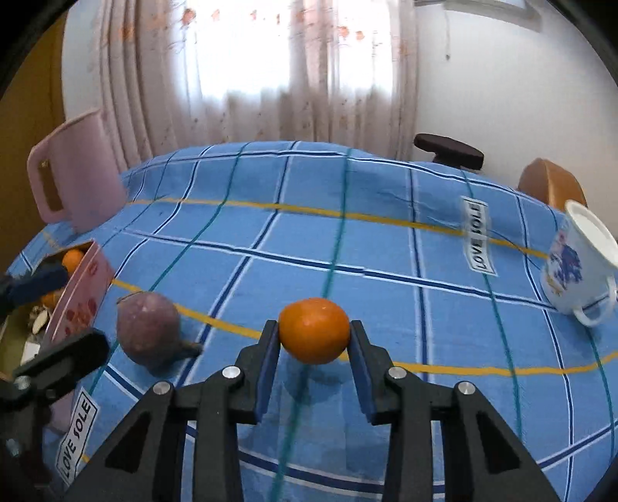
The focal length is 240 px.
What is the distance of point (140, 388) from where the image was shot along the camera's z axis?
0.383ft

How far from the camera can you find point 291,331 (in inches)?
4.25

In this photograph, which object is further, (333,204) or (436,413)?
(333,204)

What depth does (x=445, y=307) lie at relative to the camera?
0.17 meters

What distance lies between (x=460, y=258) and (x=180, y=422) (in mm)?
253

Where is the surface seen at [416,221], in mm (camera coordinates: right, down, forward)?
(113, -48, 236)

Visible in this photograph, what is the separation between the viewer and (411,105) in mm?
1680

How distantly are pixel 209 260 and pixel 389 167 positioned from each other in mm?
220

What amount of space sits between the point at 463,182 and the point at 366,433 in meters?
0.28

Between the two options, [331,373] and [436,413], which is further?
[331,373]

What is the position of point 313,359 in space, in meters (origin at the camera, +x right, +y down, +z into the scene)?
(0.001, 0.045, 0.108)

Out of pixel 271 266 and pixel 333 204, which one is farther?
pixel 333 204

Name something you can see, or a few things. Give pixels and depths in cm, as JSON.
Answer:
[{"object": "orange", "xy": [314, 330], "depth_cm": 10.4}]

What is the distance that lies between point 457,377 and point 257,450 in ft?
0.43

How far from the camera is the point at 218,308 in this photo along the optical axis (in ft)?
0.56

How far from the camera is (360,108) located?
1416 mm

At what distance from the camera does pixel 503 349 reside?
0.13 meters

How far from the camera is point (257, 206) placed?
0.28 meters
